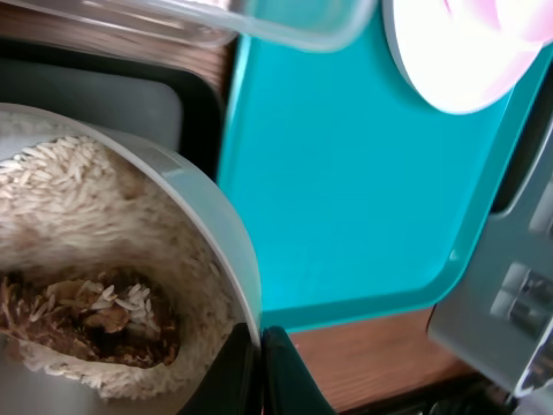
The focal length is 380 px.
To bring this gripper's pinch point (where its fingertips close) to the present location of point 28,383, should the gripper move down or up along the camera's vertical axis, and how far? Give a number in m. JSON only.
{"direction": "down", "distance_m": 0.027}

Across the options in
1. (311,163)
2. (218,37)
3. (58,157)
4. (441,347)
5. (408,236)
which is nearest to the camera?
(58,157)

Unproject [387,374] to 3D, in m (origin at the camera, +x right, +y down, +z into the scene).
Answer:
(0.129, 0.194, 0.439)

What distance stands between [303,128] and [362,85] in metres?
0.05

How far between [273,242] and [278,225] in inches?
0.55

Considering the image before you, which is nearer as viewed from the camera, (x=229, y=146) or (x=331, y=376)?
(x=229, y=146)

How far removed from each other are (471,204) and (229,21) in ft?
1.15

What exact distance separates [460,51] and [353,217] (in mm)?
152

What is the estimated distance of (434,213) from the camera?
365 mm

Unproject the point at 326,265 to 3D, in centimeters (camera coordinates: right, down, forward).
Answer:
(4.2, 4.9, 31.8)

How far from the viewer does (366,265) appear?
0.34 m

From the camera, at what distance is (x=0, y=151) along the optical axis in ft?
0.35

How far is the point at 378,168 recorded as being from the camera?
0.30 m

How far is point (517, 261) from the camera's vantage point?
14.57 inches

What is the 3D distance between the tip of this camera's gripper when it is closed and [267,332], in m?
0.01

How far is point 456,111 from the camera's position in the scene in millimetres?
301

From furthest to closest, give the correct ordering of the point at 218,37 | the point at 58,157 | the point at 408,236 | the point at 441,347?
the point at 441,347 → the point at 408,236 → the point at 218,37 → the point at 58,157

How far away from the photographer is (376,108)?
280 millimetres

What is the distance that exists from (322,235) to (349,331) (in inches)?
5.01

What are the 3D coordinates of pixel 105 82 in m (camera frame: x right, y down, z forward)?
(-0.087, -0.064, 0.186)

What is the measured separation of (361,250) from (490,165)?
16.2cm

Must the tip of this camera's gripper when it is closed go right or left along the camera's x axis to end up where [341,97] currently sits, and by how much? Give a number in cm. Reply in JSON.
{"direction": "right", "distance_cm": 5.0}

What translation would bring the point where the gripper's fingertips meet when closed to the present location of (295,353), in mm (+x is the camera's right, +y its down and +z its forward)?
(9, -4, -19)

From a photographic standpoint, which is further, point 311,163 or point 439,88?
point 439,88

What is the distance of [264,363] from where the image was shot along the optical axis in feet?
0.26

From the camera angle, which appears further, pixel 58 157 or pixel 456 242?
pixel 456 242

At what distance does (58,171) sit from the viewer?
0.11 meters
